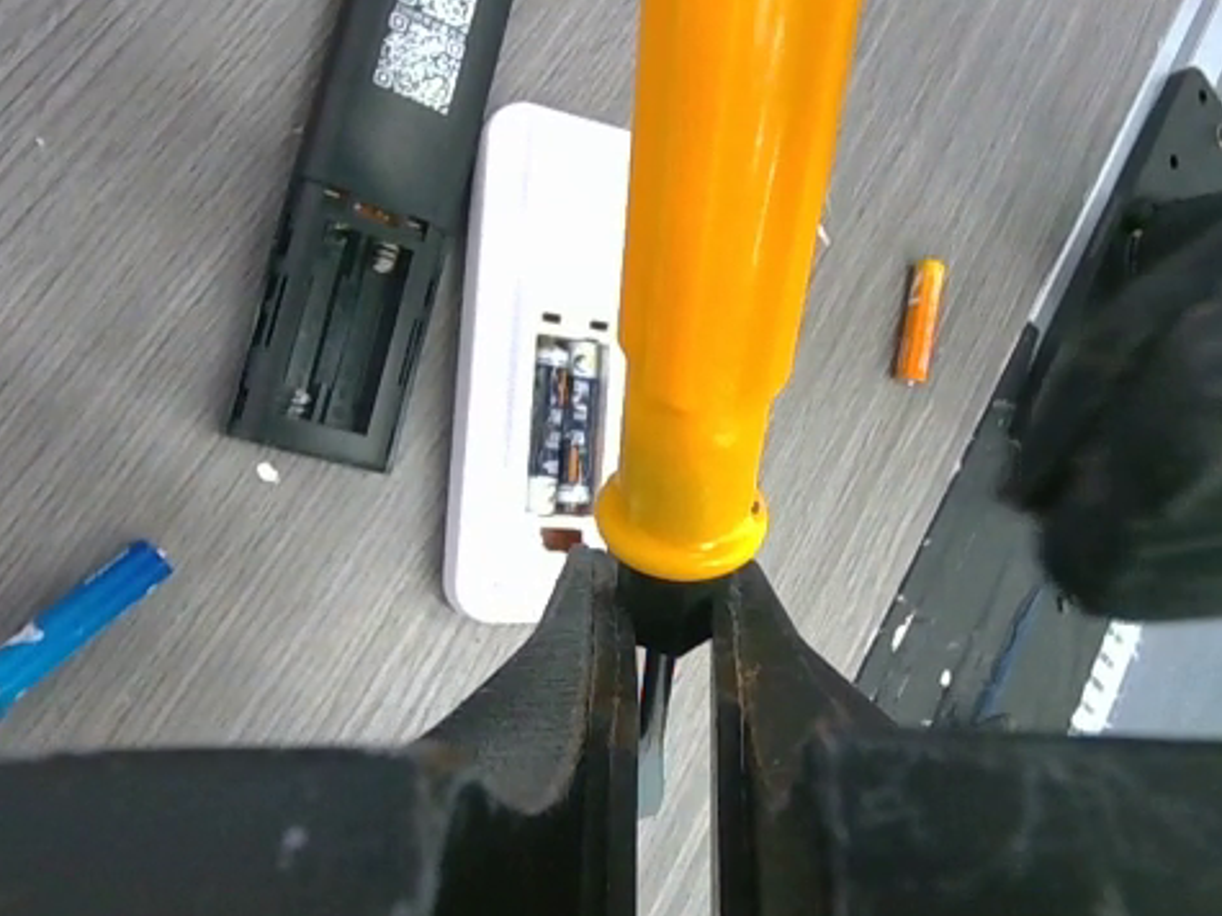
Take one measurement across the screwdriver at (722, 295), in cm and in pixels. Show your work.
Actual size ≈ 1.7 cm
Endpoints: (623, 285), (805, 305)
Size in pixels = √((805 - 623)² + (305 - 285)²) = 183 px
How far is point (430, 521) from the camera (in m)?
0.257
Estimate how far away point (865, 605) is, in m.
0.339
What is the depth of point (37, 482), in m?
0.209
